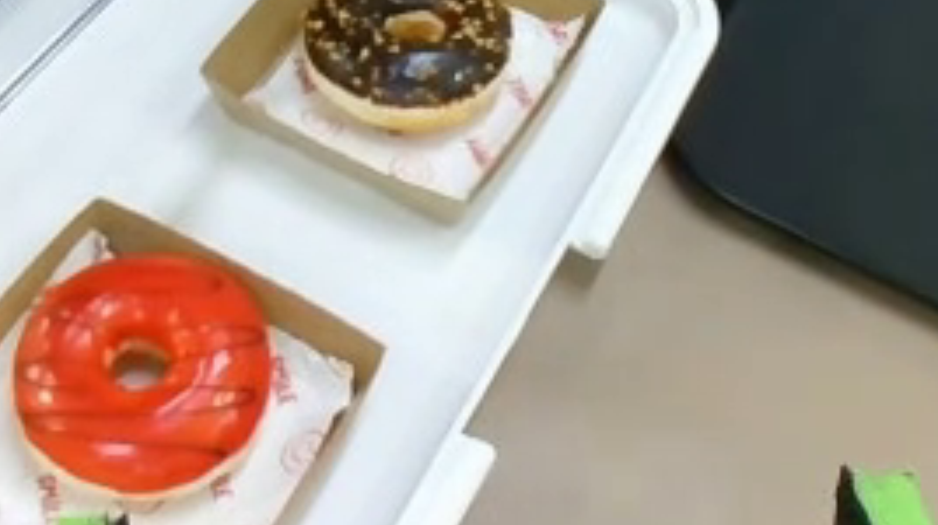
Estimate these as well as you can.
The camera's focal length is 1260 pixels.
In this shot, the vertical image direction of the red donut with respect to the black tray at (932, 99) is down.
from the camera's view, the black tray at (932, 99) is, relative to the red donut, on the right.
